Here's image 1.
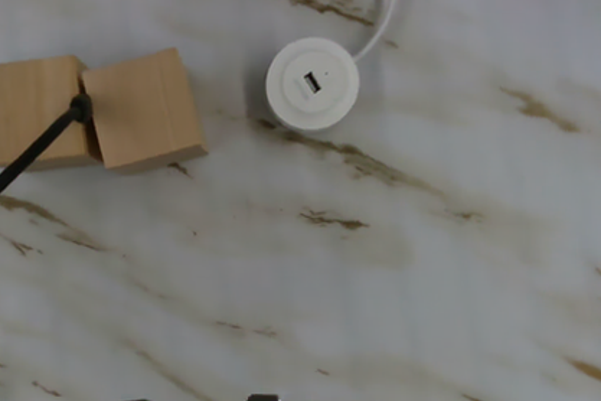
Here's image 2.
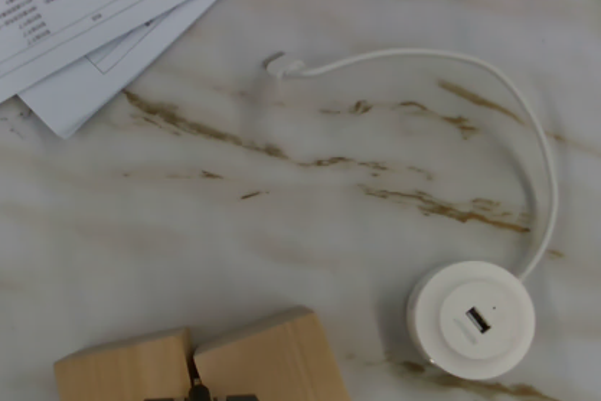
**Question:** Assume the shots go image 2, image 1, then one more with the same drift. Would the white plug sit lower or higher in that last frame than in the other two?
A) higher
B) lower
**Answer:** A

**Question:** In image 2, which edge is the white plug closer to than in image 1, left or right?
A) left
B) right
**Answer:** B

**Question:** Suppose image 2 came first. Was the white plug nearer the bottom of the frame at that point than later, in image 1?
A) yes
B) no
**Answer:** A

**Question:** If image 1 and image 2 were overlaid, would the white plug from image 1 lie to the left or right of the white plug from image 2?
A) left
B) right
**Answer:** A

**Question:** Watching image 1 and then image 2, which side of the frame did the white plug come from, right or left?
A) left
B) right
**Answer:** A

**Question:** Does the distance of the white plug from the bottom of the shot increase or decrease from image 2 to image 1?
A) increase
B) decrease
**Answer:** A

